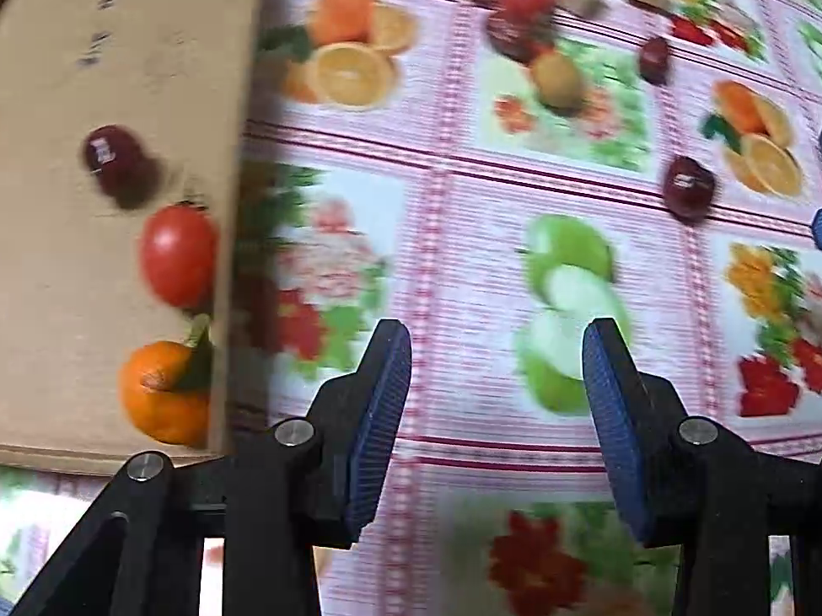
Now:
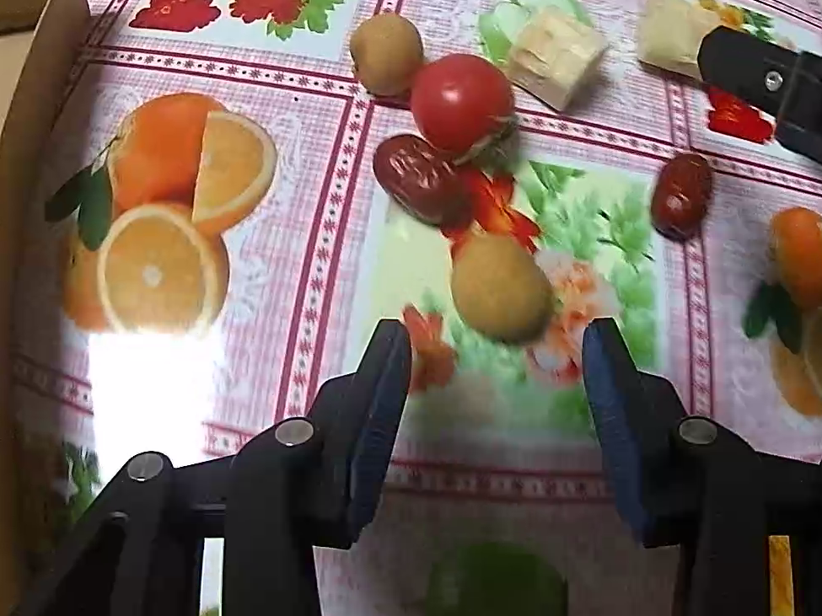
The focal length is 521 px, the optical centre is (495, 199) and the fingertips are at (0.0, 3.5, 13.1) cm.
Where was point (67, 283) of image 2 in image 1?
[288, 81]
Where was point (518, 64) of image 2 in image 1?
out of view
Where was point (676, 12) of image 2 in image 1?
out of view
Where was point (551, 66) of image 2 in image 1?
out of view
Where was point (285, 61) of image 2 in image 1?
out of view
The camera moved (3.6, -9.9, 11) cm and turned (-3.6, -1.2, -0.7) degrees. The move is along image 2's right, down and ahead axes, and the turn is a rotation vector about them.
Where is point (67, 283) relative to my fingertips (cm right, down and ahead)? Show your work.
In image 1: (288, 81)
Lens distortion: too large to triangulate
Estimated depth ≈ 11.9 cm
Right of the camera ≈ -13.2 cm
Down from the camera ≈ 2.6 cm
From the fingertips = (right, down, depth) - fingertips = (-13.2, 2.6, 11.9) - (0.0, 3.5, 13.1) = (-13.2, -0.9, -1.2) cm
If I closed now, would that point be between the fingertips? no
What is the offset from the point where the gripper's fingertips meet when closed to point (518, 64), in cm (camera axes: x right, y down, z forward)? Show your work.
In image 1: out of view, so can't triangulate
Estimated depth ≈ 17.5 cm
Right of the camera = (x - centre x) × depth / focal length = (518 - 495) × 17.5 / 521 = 0.8 cm
Down from the camera = (y - centre y) × depth / focal length = (64 - 199) × 17.5 / 521 = -4.5 cm
From the fingertips = (right, down, depth) - fingertips = (0.8, -4.5, 17.5) - (0.0, 3.5, 13.1) = (0.8, -8.0, 4.4) cm
If I closed now, would that point be between the fingertips? no
